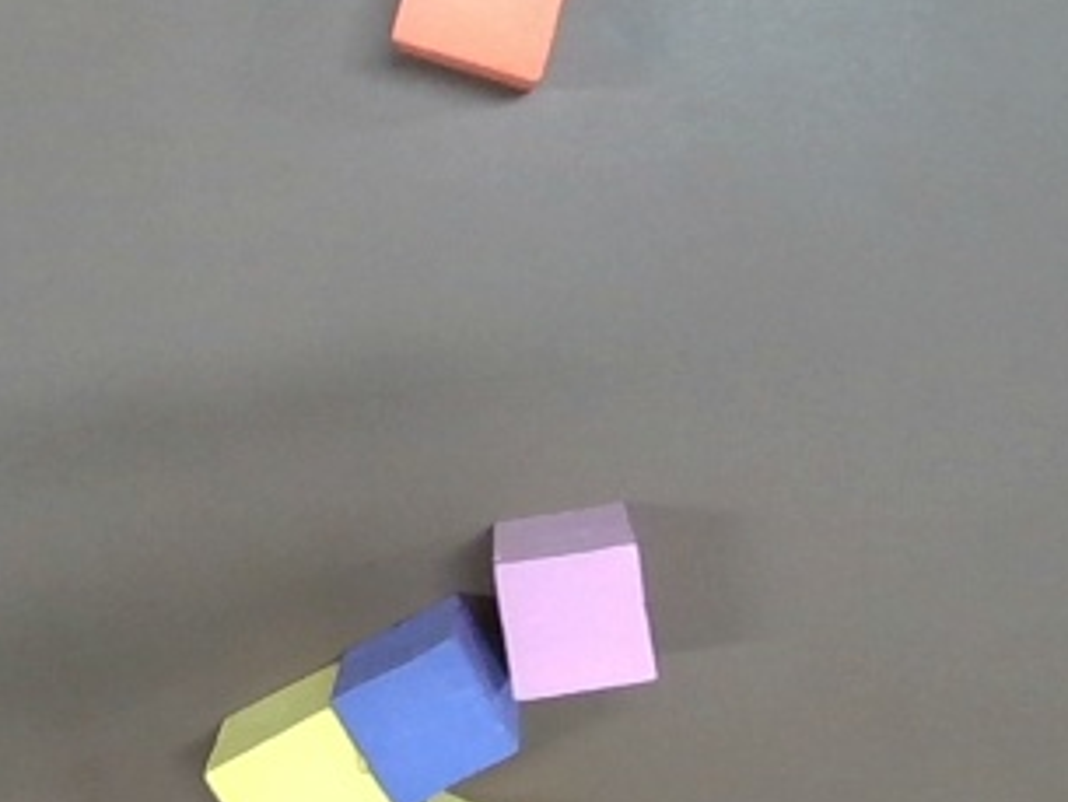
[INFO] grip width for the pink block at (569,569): 5.8 centimetres.
